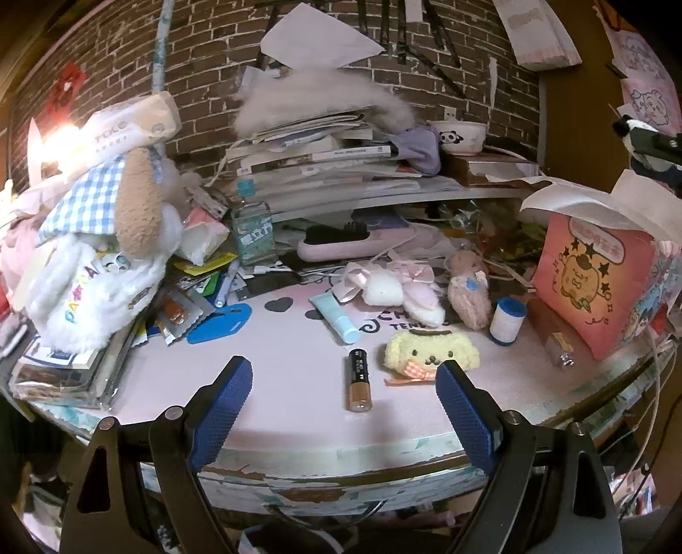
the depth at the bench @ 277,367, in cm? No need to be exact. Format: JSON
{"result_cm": 19}
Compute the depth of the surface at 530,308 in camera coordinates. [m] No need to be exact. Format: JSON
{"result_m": 0.23}
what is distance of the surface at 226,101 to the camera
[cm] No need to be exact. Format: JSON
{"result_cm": 52}
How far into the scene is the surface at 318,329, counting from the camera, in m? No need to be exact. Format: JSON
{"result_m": 0.23}
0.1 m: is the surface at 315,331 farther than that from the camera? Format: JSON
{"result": true}
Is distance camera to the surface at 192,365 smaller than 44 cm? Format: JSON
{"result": true}
